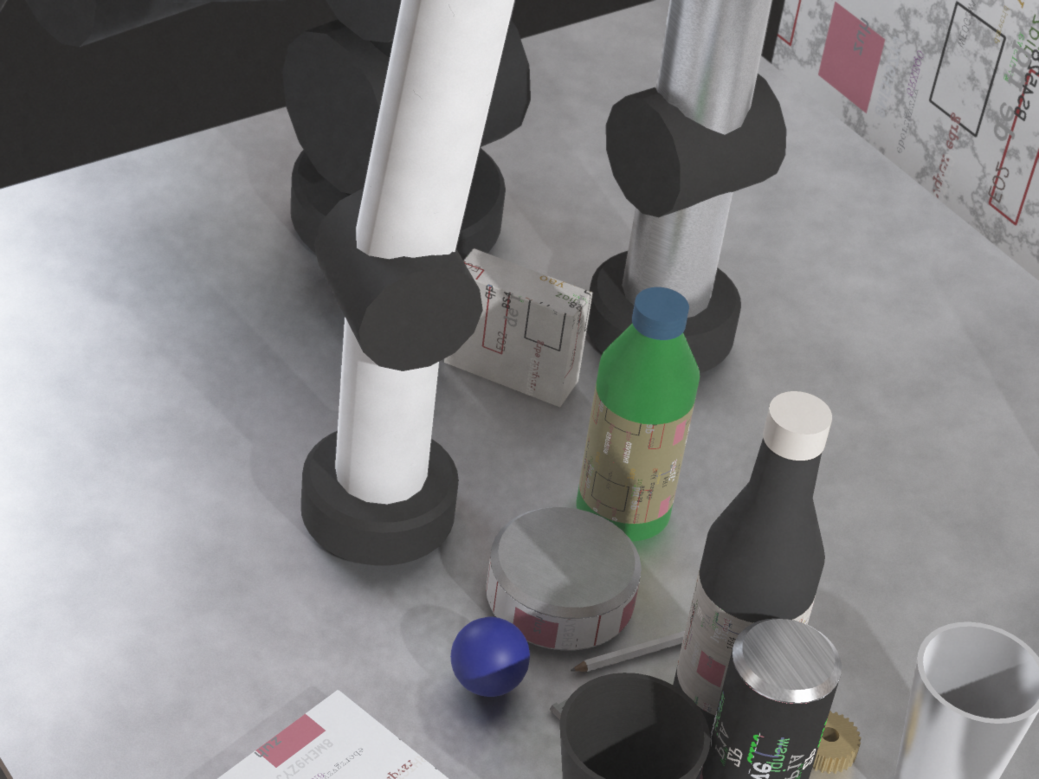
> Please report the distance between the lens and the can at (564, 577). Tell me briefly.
Around 1200 mm.
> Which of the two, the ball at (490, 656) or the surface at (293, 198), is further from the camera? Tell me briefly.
The surface at (293, 198) is further away.
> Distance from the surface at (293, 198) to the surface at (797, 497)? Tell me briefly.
They're about 527 mm apart.
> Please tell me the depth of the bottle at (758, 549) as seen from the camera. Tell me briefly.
Looks like 1058 mm.
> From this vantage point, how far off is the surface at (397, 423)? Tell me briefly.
Roughly 1188 mm from the viewpoint.
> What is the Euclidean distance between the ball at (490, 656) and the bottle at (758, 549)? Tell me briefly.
I'd say 172 mm.
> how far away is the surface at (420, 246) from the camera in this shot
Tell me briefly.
About 1108 mm from the camera.
